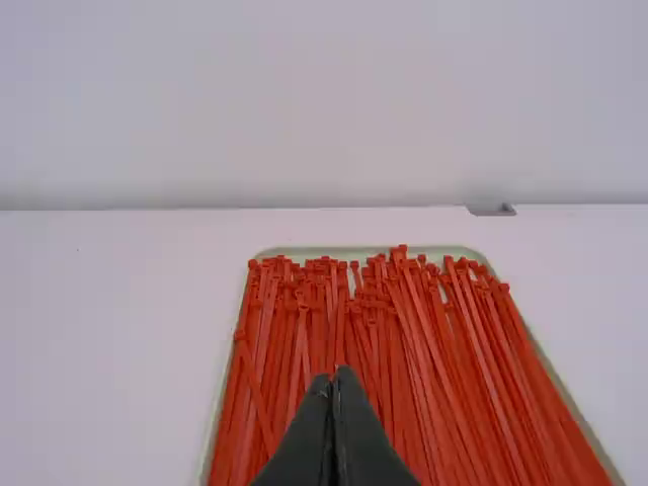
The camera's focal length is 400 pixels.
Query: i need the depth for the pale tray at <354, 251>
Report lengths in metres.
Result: 0.462 metres
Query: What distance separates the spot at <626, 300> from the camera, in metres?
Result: 0.402 metres
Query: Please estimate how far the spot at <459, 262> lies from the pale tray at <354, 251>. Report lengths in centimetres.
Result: 11.8 centimetres
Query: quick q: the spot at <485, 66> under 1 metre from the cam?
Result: yes
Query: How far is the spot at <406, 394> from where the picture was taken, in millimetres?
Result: 297 millimetres
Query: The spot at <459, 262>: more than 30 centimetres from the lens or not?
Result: yes
